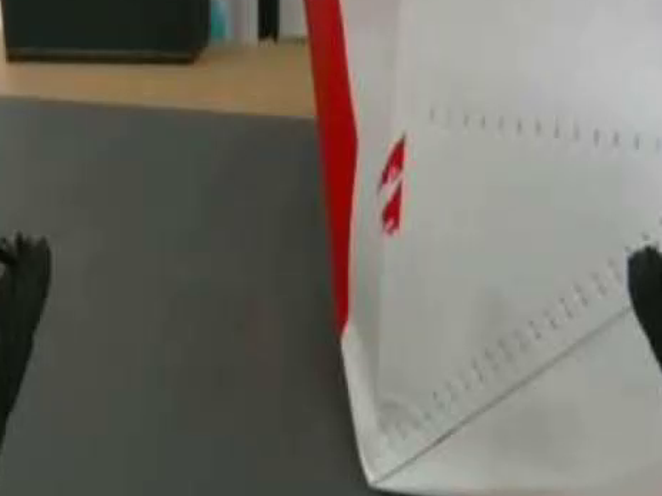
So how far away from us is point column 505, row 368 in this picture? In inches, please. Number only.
8.5
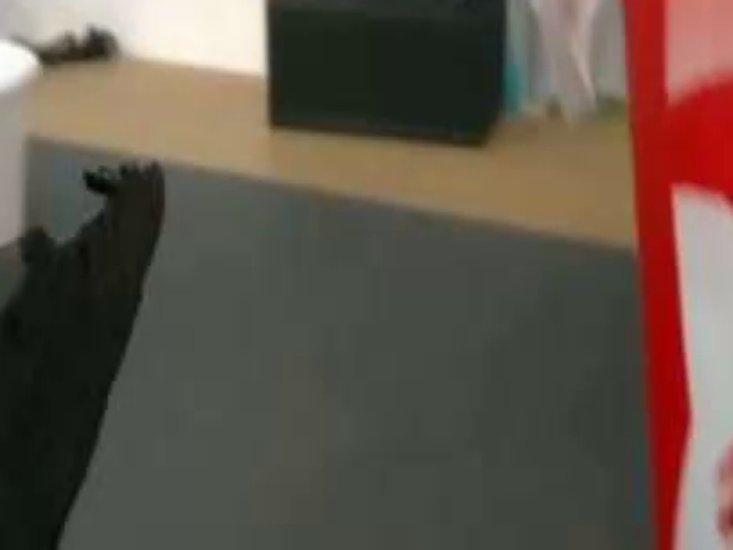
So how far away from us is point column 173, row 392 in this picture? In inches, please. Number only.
17.8
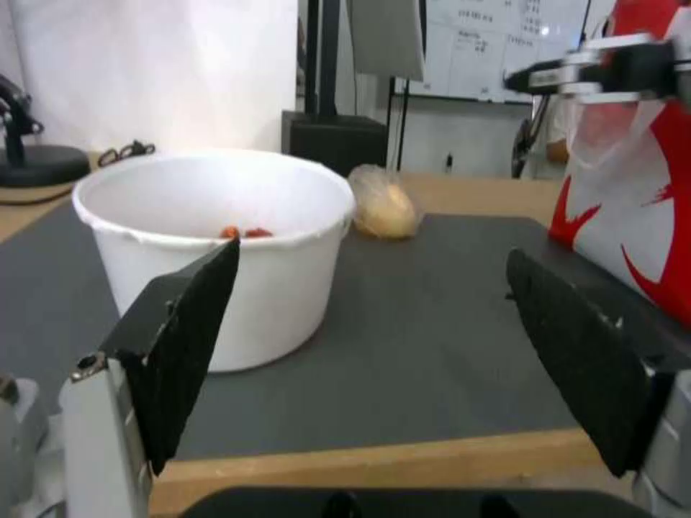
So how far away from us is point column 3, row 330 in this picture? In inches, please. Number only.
11.2
